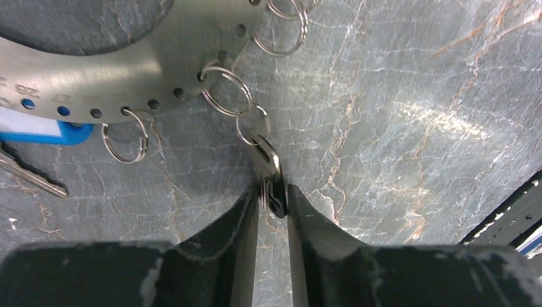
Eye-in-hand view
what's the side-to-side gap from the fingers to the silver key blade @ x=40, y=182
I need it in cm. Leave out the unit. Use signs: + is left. +10.9
